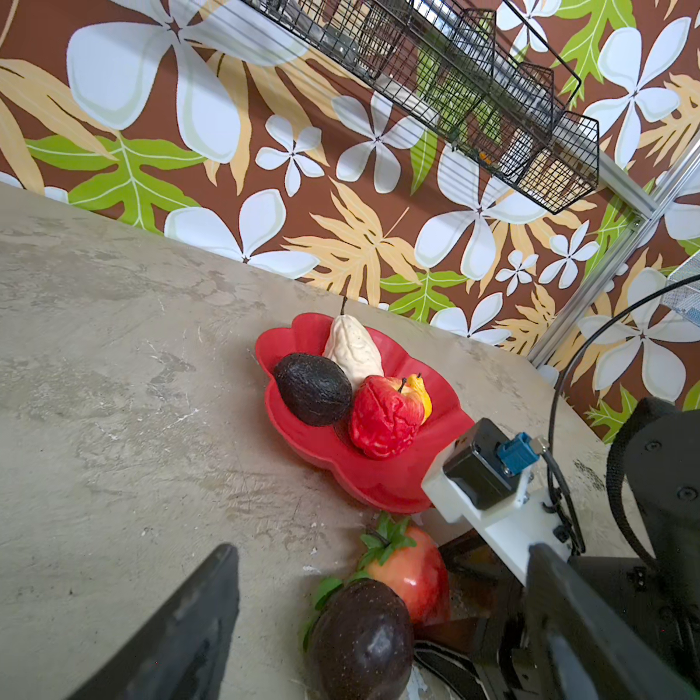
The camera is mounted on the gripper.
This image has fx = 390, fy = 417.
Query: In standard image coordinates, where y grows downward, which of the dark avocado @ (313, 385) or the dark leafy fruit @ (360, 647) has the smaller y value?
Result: the dark avocado
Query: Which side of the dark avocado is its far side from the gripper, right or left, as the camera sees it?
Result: left
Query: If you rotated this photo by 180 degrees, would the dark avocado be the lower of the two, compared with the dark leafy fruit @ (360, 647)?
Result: yes
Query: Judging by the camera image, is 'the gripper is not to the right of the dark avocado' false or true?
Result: false
